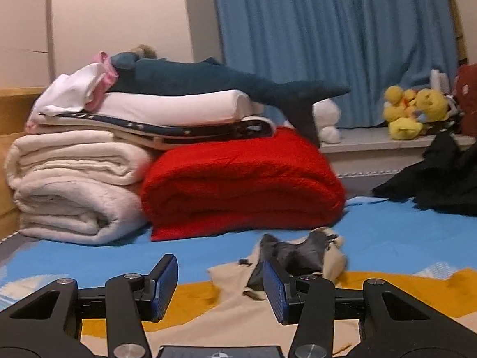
The red blanket — real length (inches)? Leave out the unit.
Answer:
20.6
Estimate the red blanket's real width, not how big it looks in the image. [inches] Leave out the unit.
Answer:
9.5
